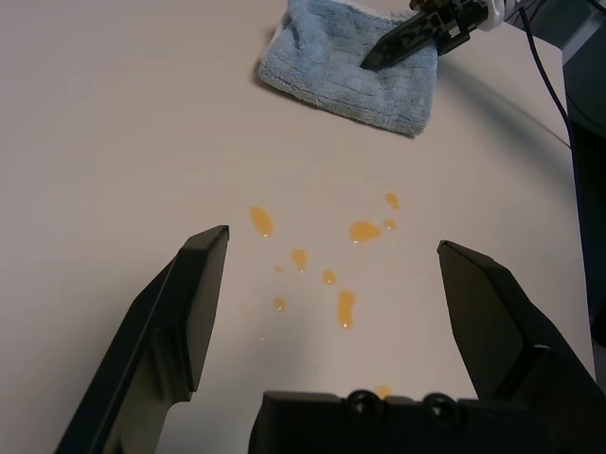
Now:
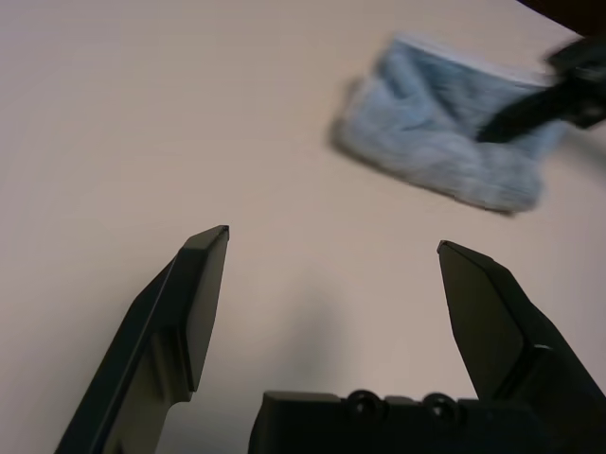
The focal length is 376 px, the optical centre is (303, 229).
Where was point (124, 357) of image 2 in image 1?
on the gripper
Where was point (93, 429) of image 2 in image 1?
on the gripper
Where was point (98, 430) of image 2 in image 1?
on the gripper
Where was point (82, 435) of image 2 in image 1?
on the gripper
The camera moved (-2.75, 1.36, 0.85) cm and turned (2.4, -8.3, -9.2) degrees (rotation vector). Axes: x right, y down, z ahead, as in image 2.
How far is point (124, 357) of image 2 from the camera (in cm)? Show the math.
In image 1: it moves with the camera, so can't triangulate
Estimated depth ≈ 6.9 cm
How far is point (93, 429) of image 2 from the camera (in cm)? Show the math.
In image 1: it moves with the camera, so can't triangulate
Estimated depth ≈ 5.7 cm
